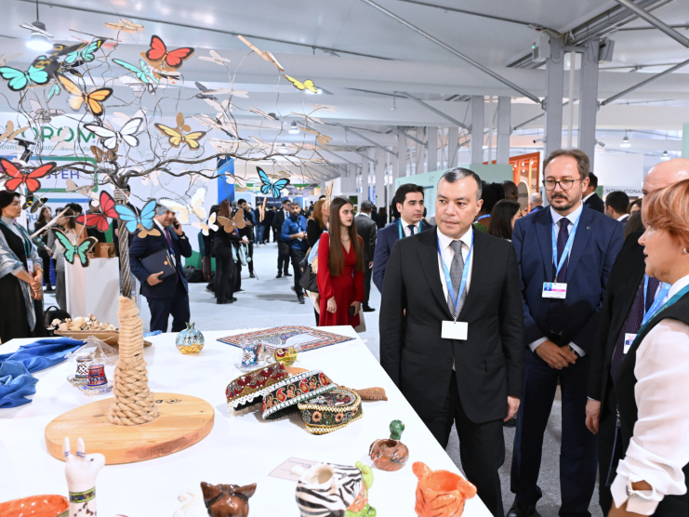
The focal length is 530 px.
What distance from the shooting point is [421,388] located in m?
2.01

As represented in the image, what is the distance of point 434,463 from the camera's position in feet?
4.21

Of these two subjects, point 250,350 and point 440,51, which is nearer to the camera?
point 250,350

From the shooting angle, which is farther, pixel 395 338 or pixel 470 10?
pixel 470 10

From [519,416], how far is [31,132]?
2.18 meters

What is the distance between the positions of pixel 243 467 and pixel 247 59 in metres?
7.40

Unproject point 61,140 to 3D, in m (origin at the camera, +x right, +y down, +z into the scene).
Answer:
(-0.67, -0.28, 1.32)

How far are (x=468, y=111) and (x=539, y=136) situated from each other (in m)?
6.18

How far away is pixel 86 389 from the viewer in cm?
182

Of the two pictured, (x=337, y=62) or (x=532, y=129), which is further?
(x=532, y=129)

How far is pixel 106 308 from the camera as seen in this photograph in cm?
548

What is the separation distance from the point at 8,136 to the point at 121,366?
2.05ft

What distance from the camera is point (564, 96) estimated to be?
9369 mm

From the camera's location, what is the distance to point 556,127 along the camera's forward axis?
723 cm

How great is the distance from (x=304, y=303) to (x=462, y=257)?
18.8 feet

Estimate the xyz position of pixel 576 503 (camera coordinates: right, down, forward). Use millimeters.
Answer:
(966, 1022, 2164)

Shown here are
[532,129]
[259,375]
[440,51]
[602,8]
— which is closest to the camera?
[259,375]

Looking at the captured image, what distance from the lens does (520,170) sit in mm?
9068

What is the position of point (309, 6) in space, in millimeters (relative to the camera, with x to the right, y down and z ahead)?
(-439, -3181, 6846)

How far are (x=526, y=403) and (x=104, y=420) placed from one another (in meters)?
1.72

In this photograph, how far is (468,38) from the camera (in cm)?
778

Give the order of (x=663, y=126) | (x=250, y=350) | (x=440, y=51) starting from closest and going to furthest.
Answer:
(x=250, y=350), (x=440, y=51), (x=663, y=126)

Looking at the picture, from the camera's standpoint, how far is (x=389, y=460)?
49.8 inches
